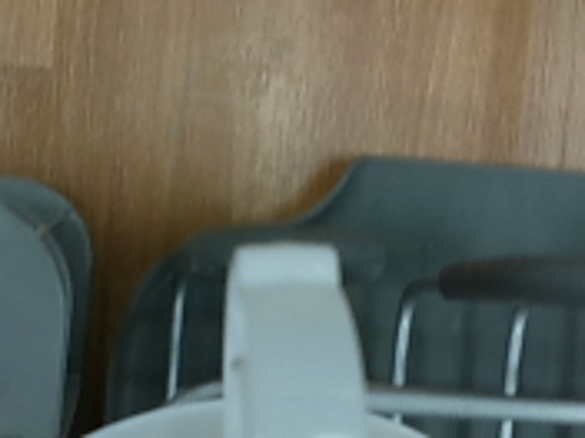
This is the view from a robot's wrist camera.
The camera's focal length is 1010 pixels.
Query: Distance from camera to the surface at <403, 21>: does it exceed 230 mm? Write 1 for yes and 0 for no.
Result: 1
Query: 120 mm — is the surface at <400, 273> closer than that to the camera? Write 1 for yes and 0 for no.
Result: 0
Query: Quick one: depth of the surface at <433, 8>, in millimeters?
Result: 321
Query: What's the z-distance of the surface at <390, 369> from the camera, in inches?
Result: 11.8
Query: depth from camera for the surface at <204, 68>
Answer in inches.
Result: 12.3
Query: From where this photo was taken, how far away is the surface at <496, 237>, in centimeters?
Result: 30.8
